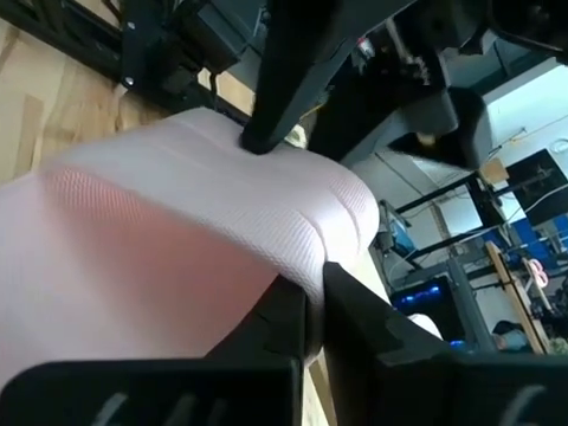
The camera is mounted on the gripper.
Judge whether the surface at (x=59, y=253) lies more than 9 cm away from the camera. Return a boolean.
true
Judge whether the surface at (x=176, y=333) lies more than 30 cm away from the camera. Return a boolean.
false
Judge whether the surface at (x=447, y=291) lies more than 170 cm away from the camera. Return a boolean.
true
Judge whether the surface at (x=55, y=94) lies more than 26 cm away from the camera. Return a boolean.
true
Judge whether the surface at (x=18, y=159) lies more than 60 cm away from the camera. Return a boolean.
false
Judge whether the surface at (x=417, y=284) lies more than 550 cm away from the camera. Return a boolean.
false
